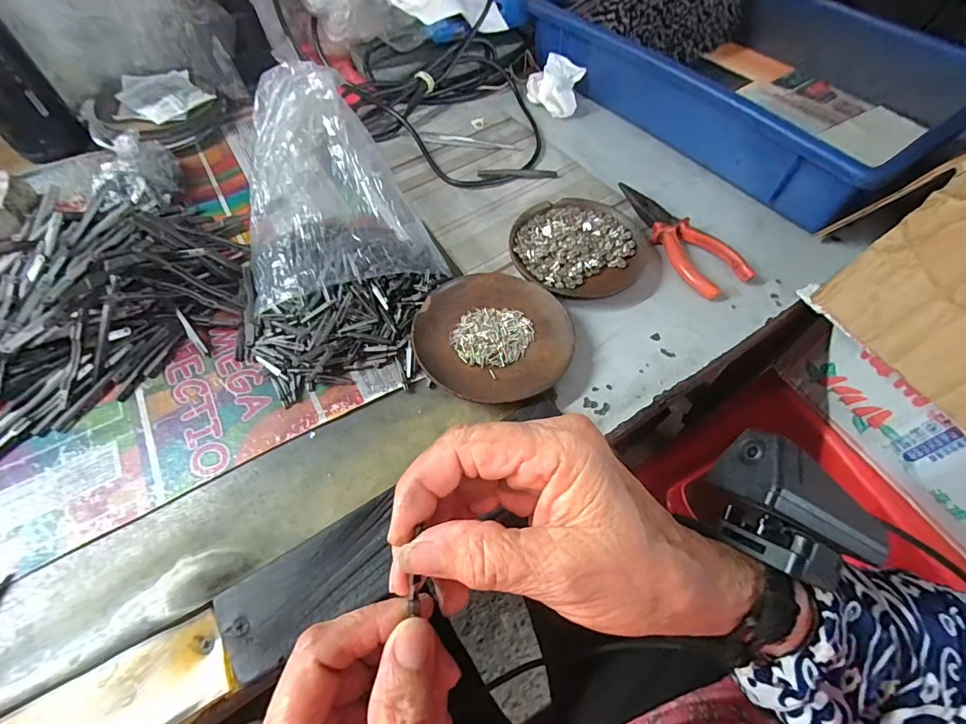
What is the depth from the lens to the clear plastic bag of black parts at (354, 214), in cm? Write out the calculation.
Opposite edges: (290, 62), (290, 405)
Physical size across the view ≈ 27.3 cm
Size in the image = 405 − 62 = 343 px
Focal length ≈ 450 px
Distance from the camera = focal length × physical size ÷ size in the image = 450 × 27.3 ÷ 343 = 35.8 cm
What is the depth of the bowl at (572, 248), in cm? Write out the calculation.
Opposite edges: (509, 250), (654, 251)
Physical size across the view ≈ 12.6 cm
Size in the image = √((654 − 509)² + (251 − 250)²) = 145 px
Distance from the camera = focal length × physical size ÷ size in the image = 450 × 12.6 ÷ 145 = 39.1 cm
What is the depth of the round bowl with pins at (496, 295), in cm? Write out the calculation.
Opposite edges: (412, 337), (575, 337)
Physical size across the view ≈ 12.2 cm
Size in the image = 575 − 412 = 163 px
Distance from the camera = focal length × physical size ÷ size in the image = 450 × 12.2 ÷ 163 = 33.7 cm
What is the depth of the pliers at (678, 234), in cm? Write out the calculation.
Opposite edges: (618, 184), (753, 278)
Physical size across the view ≈ 14.7 cm
Size in the image = √((753 − 618)² + (278 − 184)²) = 165 px
Distance from the camera = focal length × physical size ÷ size in the image = 450 × 14.7 ÷ 165 = 40.1 cm
